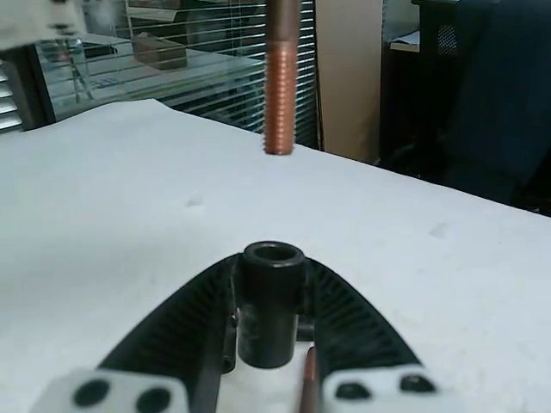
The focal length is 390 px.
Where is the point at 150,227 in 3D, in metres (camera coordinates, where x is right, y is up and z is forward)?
(-0.107, -0.023, 0.342)

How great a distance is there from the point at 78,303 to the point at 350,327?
23.8 cm

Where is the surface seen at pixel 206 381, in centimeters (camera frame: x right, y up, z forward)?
(-1.4, -3.9, 8.5)

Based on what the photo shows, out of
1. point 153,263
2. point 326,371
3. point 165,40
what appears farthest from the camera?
point 165,40

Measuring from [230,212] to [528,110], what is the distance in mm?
275

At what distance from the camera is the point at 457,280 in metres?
0.28

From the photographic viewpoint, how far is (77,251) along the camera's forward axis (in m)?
0.32

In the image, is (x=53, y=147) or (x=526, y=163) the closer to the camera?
(x=526, y=163)

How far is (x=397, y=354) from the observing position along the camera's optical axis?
0.09 m

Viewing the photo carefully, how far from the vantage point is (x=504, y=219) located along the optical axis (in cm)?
33.9

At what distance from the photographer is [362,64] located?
35.49 inches

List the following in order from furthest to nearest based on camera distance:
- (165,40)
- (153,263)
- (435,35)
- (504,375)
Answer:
(165,40), (435,35), (153,263), (504,375)

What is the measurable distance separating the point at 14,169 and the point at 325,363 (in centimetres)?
45.8

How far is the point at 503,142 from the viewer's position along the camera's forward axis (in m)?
0.36

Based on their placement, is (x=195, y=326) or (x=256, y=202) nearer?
(x=195, y=326)

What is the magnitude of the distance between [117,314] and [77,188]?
18.1 centimetres

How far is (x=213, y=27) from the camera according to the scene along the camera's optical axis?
714mm

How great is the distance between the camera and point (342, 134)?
0.94m

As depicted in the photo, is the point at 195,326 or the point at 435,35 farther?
the point at 435,35

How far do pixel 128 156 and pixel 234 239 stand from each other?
20.0cm

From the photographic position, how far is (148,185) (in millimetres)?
398

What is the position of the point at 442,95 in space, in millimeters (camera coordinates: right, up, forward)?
(188, 116, 430)

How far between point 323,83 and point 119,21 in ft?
1.42
